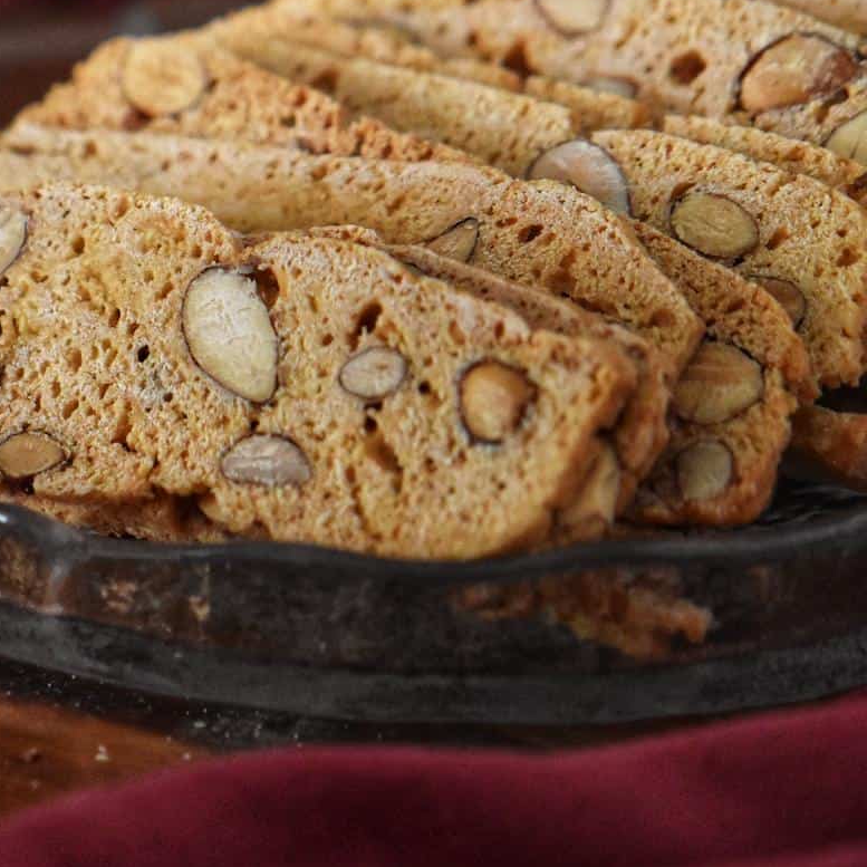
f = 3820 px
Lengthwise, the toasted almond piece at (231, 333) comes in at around 16 millimeters.
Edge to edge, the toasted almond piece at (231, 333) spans 9 millimeters.
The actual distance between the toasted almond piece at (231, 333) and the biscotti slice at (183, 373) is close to 7 millimeters.
